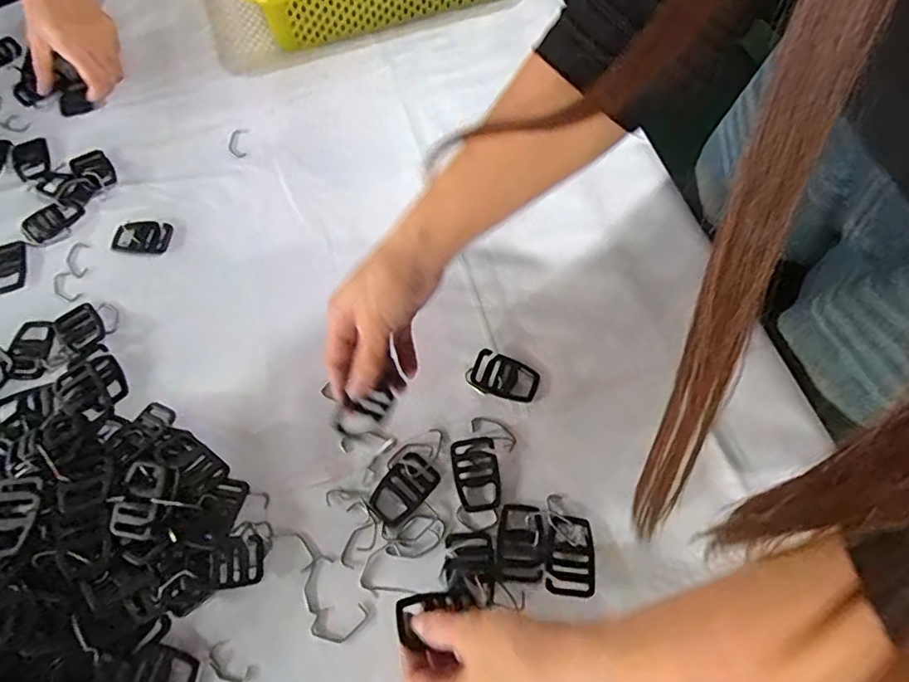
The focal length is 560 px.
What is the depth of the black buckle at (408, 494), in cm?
43.0
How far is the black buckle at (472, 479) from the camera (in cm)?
43.4
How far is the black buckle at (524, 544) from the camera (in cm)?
41.2
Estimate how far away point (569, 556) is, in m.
0.40
